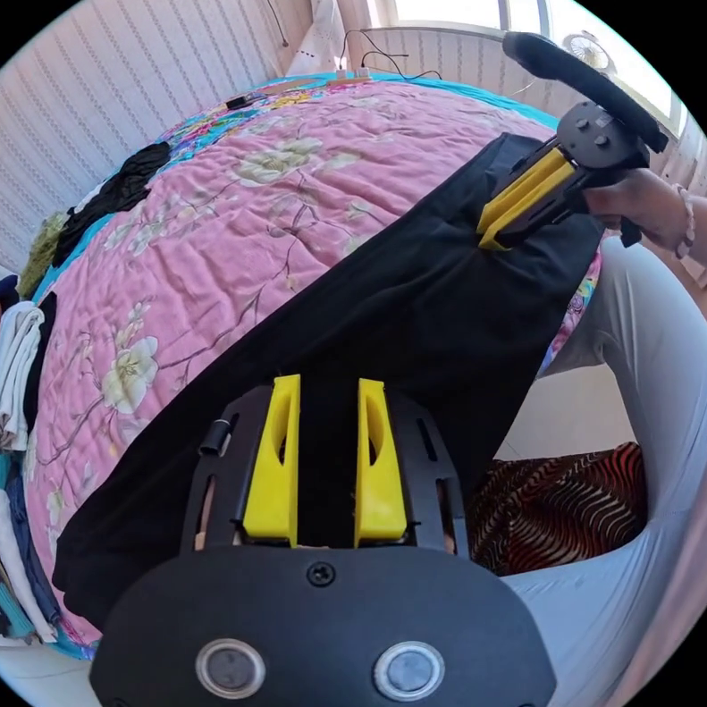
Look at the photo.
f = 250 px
The distance from the camera to the spot at pixel (519, 253) is 9.7 inches.
Between the spot at pixel (361, 320) and the spot at pixel (324, 500), the distance is 6.0 inches.
The camera is separated from the spot at pixel (347, 316) by 8.9 inches.
The camera is separated from the spot at pixel (302, 288) by 9.8 inches.
From the look of it, the spot at pixel (380, 364) is 8.1 inches from the camera.
The spot at pixel (380, 364) lies at a distance from the spot at pixel (285, 368) of about 3.1 inches.
